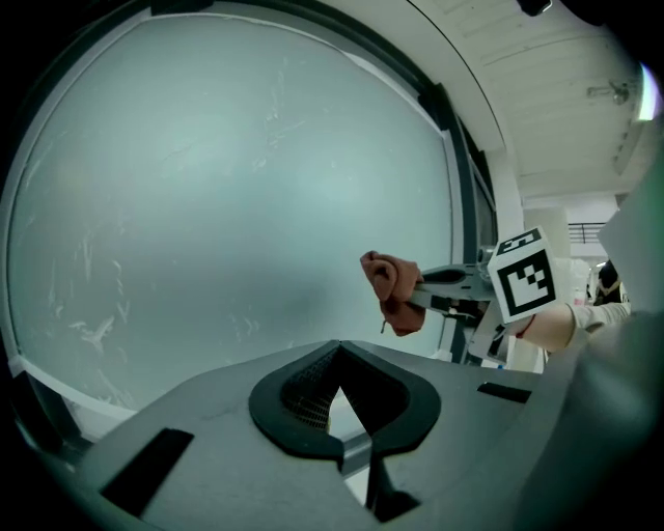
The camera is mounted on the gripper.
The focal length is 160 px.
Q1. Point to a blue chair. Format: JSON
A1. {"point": null}

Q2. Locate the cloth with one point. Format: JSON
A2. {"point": [393, 291]}

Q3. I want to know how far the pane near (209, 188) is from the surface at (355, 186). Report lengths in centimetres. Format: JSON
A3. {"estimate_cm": 30.2}

